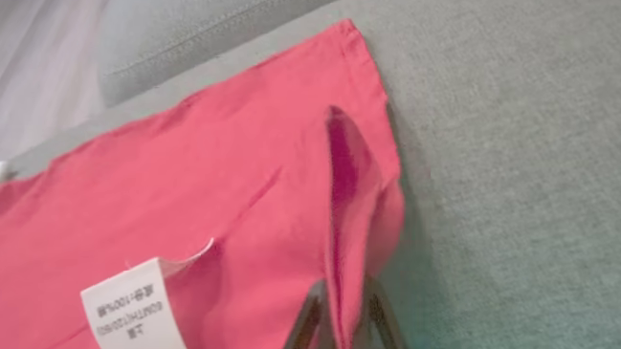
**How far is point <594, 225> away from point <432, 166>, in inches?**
2.4 in

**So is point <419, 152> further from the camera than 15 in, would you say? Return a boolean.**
false

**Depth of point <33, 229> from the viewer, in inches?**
10.2 in

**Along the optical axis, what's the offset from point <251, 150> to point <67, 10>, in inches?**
71.0 in

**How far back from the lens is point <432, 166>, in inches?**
7.1 in

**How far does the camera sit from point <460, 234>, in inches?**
6.1 in

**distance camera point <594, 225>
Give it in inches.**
5.5 in

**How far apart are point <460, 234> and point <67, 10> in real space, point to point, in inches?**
87.7 in

